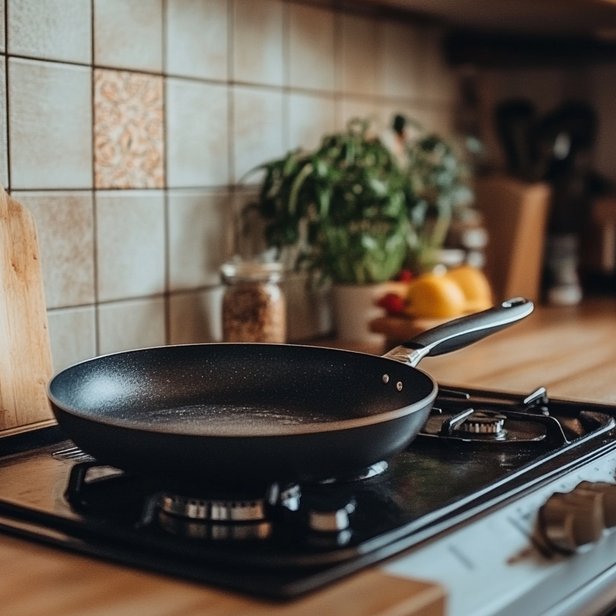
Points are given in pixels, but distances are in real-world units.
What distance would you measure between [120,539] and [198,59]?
2.82 ft

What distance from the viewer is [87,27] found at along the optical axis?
1.24 meters

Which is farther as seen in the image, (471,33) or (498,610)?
(471,33)

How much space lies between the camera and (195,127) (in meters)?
1.42

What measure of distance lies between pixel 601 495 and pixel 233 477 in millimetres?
281

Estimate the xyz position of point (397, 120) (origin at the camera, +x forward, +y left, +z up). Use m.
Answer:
(1.67, -0.14, 0.30)

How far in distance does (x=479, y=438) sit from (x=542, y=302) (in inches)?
46.3

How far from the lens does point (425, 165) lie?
1.79 meters

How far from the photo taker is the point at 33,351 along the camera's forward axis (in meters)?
1.08

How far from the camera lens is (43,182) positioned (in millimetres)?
1193

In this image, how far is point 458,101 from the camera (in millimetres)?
2120

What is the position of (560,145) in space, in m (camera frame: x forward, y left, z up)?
(2.28, -0.55, 0.35)

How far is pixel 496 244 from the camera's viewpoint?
206cm

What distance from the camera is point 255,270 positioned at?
139cm

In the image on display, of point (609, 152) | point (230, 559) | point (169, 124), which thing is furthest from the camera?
point (609, 152)

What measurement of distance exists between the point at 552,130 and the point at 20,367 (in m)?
1.50

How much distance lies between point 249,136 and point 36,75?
42 centimetres

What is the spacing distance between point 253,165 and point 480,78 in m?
0.78

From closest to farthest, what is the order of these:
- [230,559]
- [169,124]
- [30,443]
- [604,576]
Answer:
1. [230,559]
2. [604,576]
3. [30,443]
4. [169,124]

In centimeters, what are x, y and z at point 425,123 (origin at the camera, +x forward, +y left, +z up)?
(201, -23, 35)

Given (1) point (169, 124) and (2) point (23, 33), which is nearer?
(2) point (23, 33)

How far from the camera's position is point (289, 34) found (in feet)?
5.24

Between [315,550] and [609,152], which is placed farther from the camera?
[609,152]
